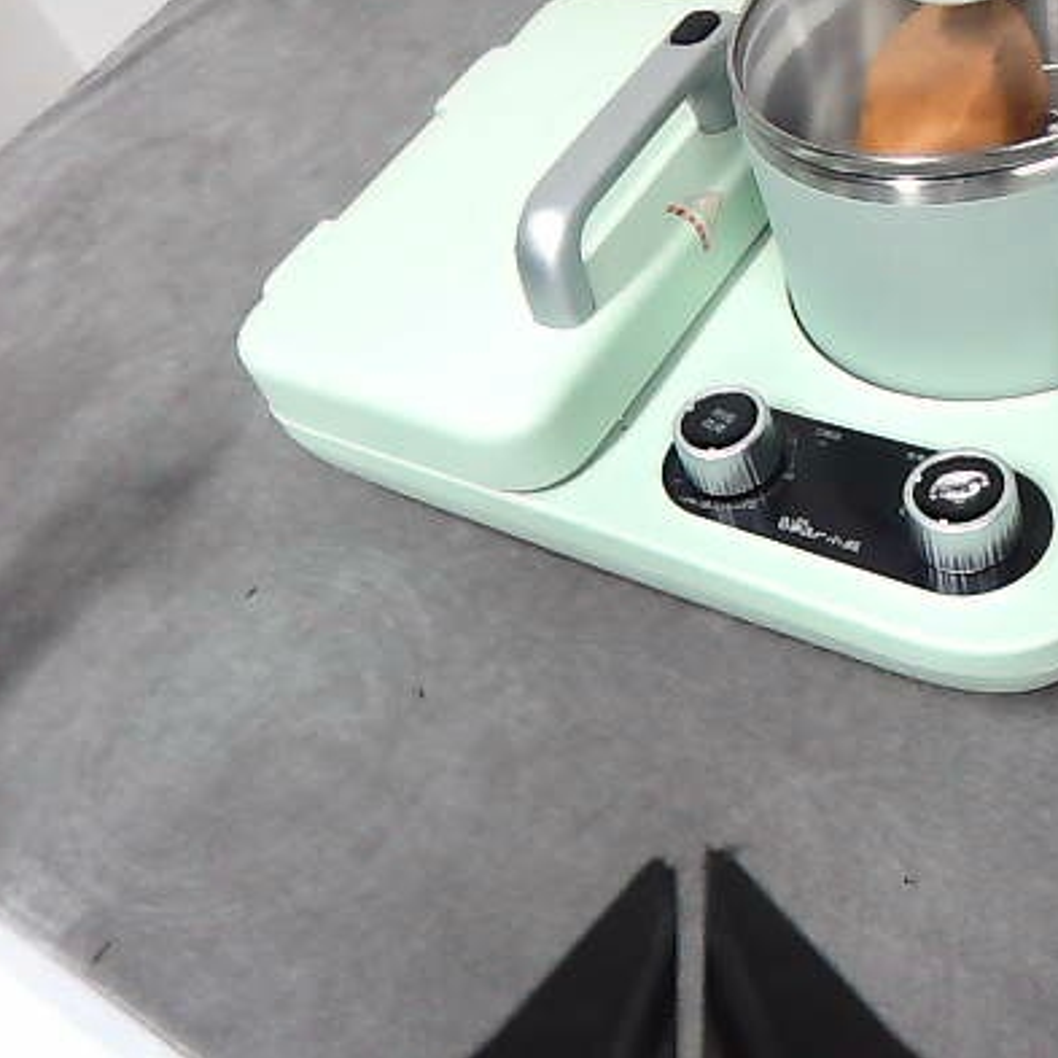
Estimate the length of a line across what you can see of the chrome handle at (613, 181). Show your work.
Actual size ≈ 12.2 cm
Edges: (529, 297), (726, 28)
Apparent size = √((726 − 529)² + (297 − 28)²) = 333 px
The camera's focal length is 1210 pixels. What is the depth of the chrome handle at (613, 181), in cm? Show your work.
Distance = focal length × actual size ÷ apparent size = 1210 × 12.2 ÷ 333 = 44.3 cm
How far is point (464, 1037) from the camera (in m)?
0.380
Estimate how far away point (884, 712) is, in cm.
40.5
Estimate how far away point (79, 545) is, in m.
0.571
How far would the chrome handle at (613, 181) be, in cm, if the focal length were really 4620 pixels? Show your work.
Distance = focal length × actual size ÷ apparent size = 4620 × 12.2 ÷ 333 = 169.3 cm
